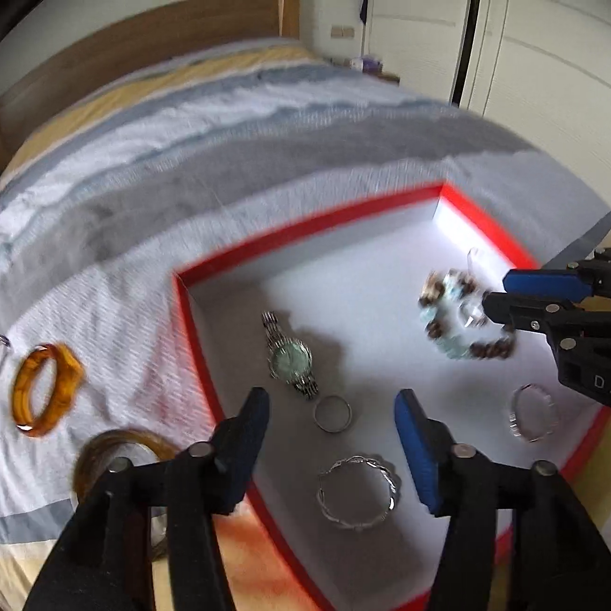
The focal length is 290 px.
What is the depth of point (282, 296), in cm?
18.0
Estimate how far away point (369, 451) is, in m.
0.135
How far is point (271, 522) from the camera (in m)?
0.090
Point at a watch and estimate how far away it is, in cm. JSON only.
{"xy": [290, 359], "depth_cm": 15.0}
